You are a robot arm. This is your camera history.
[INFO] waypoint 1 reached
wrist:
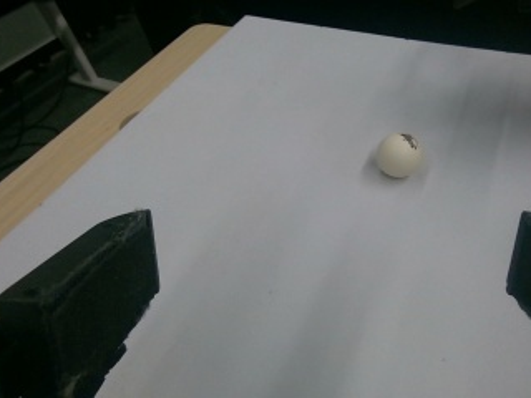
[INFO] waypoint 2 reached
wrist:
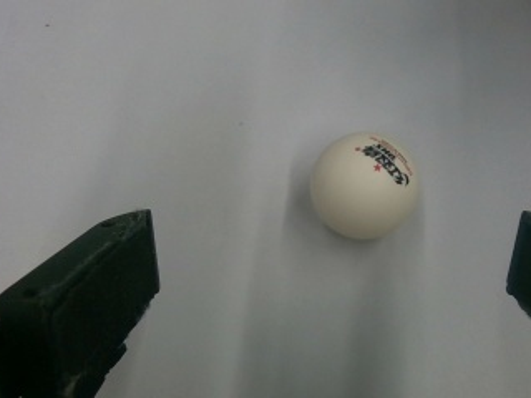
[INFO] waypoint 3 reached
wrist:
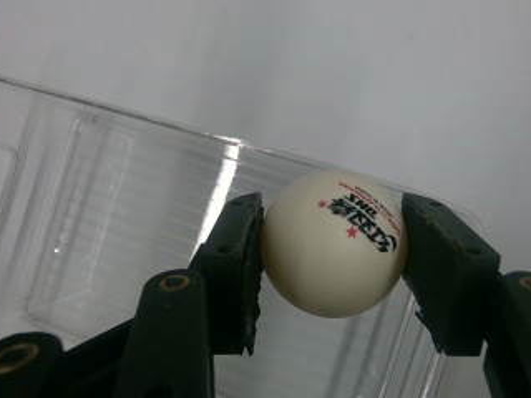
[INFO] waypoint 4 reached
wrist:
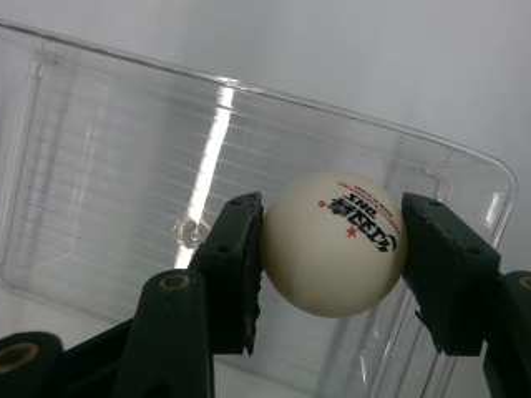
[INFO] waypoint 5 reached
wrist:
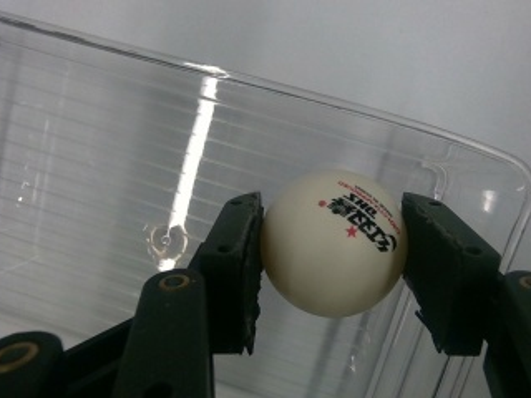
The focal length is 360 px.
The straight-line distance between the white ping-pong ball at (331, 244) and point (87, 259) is 189 millimetres.
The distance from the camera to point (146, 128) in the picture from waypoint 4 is 227 millimetres.
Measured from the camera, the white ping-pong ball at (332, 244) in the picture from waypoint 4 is 71 millimetres away.
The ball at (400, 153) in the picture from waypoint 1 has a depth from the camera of 296 millimetres.
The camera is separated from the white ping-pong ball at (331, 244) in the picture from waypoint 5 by 71 millimetres.
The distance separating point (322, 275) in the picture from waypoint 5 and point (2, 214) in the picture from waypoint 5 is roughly 224 millimetres.
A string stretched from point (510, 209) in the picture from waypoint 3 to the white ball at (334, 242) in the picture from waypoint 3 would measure 189 millimetres.
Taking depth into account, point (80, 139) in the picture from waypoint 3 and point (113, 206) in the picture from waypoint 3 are 56 millimetres apart.
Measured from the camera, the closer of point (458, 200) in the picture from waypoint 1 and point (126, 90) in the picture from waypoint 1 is point (458, 200) in the picture from waypoint 1.
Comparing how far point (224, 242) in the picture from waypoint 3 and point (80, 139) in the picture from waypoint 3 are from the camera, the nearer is point (224, 242) in the picture from waypoint 3.
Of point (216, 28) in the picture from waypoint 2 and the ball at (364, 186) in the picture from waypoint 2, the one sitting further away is point (216, 28) in the picture from waypoint 2.
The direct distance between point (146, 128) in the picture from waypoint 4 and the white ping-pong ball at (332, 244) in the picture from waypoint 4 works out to 185 millimetres.
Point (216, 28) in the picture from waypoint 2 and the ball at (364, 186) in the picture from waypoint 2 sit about 135 millimetres from each other.
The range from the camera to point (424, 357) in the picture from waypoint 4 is 204 millimetres.
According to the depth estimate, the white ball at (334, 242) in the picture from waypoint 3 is 70 millimetres from the camera.
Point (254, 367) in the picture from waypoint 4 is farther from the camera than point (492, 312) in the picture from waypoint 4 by 164 millimetres.
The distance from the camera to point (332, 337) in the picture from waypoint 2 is 139 millimetres.
